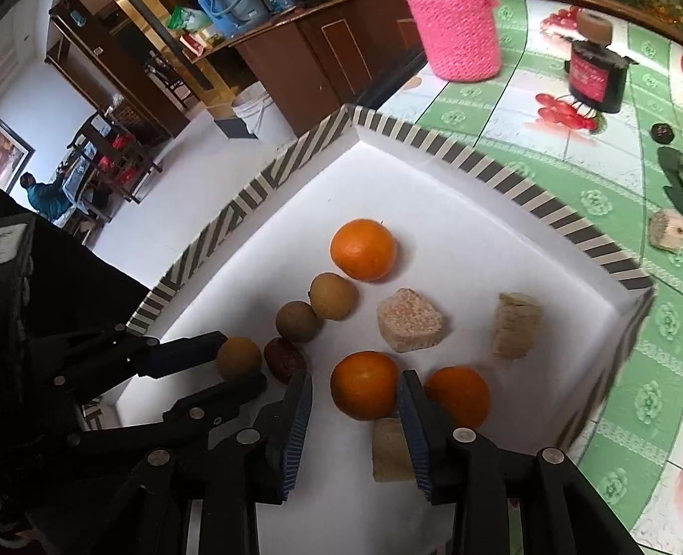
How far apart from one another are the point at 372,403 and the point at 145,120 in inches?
147.82

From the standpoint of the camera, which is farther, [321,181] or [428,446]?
[321,181]

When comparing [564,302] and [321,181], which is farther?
[321,181]

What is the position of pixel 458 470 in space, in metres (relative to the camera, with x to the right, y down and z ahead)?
(0.029, 0.048, 0.062)

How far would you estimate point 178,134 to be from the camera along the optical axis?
112.79 inches

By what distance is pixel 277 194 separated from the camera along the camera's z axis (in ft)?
0.696

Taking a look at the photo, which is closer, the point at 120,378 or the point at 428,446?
the point at 428,446

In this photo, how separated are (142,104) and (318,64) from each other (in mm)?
2556

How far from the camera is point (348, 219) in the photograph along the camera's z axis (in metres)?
0.197

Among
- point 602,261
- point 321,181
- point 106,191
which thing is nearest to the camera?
point 602,261

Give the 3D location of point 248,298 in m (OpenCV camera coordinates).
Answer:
(-0.062, 0.013, 0.197)

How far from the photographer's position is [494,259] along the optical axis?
0.152m

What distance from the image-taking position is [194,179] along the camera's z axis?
6.602 feet

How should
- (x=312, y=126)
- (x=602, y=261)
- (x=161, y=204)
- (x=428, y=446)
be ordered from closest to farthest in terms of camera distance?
(x=428, y=446)
(x=602, y=261)
(x=312, y=126)
(x=161, y=204)

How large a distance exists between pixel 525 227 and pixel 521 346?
0.070 meters

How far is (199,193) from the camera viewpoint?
6.129 feet

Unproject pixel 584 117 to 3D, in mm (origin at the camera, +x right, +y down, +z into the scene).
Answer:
(206, -144, 174)

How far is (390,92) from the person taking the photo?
267mm

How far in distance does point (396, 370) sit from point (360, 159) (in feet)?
0.516

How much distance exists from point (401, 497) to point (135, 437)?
0.123 metres

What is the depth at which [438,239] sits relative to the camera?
0.169 m

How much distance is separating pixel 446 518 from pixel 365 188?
0.202 metres

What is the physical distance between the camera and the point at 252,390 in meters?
0.152
